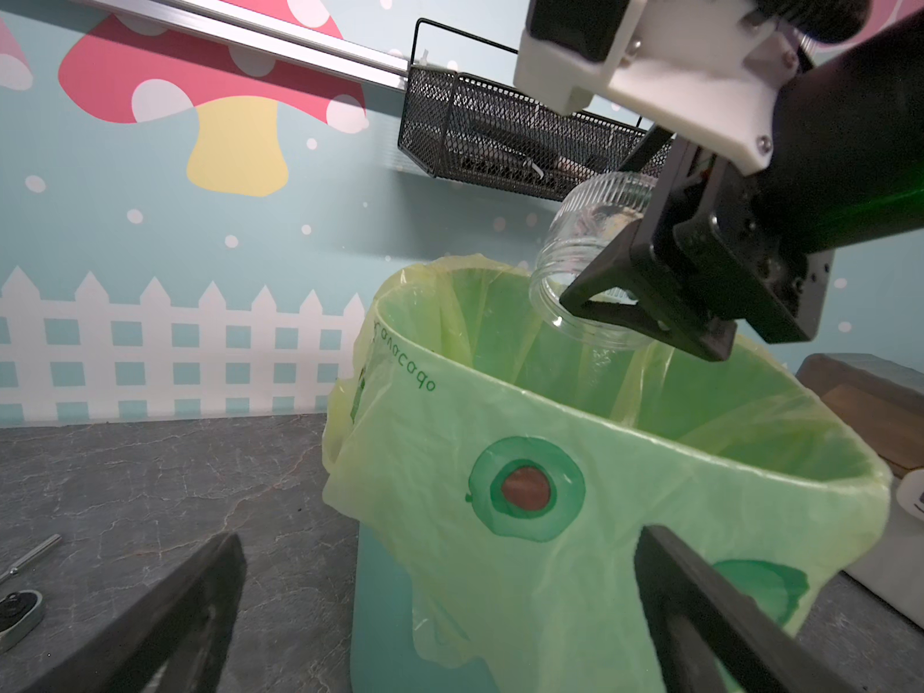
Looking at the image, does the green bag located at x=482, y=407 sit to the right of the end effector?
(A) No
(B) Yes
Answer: B
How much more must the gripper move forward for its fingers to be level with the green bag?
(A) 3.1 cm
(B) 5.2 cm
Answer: B
